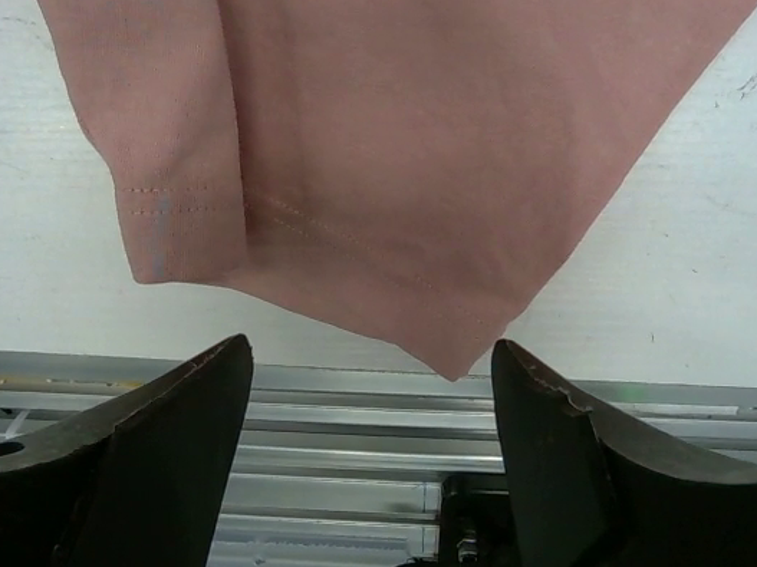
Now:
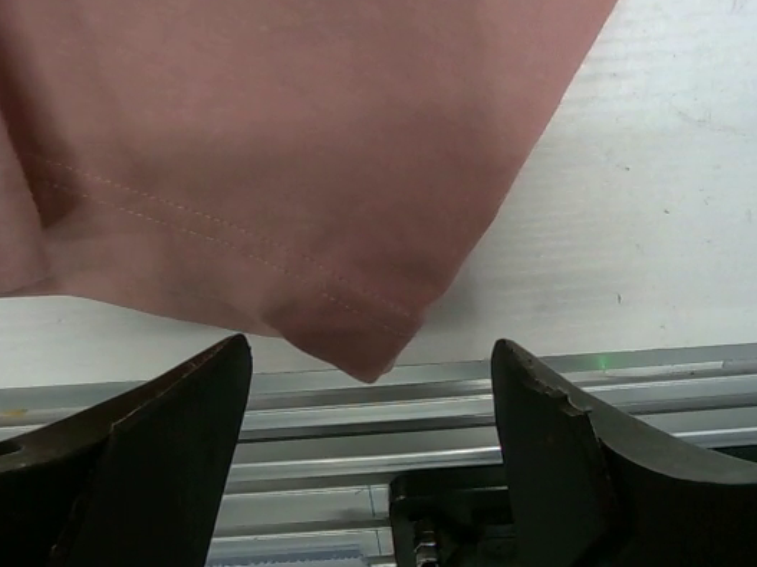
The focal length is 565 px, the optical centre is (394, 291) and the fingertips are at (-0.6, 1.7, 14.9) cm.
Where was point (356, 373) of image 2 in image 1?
[443, 372]
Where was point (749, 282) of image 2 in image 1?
out of view
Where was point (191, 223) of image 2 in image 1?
[337, 242]
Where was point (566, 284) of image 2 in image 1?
[611, 321]
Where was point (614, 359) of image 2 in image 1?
[643, 390]
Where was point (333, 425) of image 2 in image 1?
[403, 427]
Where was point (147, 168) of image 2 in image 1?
[315, 200]
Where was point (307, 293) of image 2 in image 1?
[413, 304]
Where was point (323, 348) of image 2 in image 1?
[420, 349]
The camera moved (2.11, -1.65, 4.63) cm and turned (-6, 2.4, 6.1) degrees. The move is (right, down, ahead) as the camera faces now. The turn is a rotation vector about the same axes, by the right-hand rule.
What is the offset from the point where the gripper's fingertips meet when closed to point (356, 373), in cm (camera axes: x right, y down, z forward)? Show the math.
In image 1: (443, 372)
Lens distortion: small
Without the rotation = (443, 372) rotated by (6, -2.4, -6.1) degrees = (424, 308)
Parallax in x = 424 − 356 = 68 px
Pixels from centre = 424 − 394 = 30 px
Depth = (focal length × move right − pixels from centre × move ahead) / parallax = (565 × 2.11 − 30 × 4.63) / 68 = (1192.15 − 138.9) / 68 = 1053.25 / 68 = 15.5 cm
Right of the camera = (x − centre x) × depth / focal length = (356 − 394) × 15.5 / 565 = -1.0 cm
Down from the camera = (y − centre y) × depth / focal length = (373 − 291) × 15.5 / 565 = 2.2 cm
Offset = (right, down, depth) − fingertips = (-1.0, 2.2, 15.5) − (-0.6, 1.7, 14.9) = (-0.4, 0.5, 0.6) cm
Between the fingers? yes
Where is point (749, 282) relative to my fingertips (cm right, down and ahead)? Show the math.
In image 1: out of view, so can't triangulate
Estimated depth ≈ 16.0 cm
Right of the camera ≈ 10.2 cm
Down from the camera ≈ -0.3 cm
Offset = (right, down, depth) − fingertips = (10.2, -0.3, 16.0) − (-0.6, 1.7, 14.9) = (10.8, -2.0, 1.1) cm
Between the fingers? no
